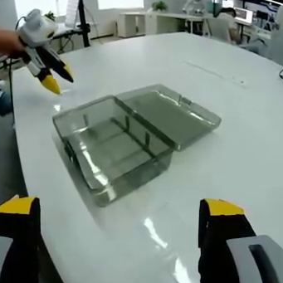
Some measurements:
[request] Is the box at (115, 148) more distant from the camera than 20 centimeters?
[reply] yes
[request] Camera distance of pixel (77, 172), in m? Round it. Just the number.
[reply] 0.24
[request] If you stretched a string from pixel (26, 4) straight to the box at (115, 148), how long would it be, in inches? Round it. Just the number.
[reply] 201
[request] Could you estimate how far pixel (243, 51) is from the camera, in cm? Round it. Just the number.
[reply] 82
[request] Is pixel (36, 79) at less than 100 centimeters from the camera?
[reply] yes
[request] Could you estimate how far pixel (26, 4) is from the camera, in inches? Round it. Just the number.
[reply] 107
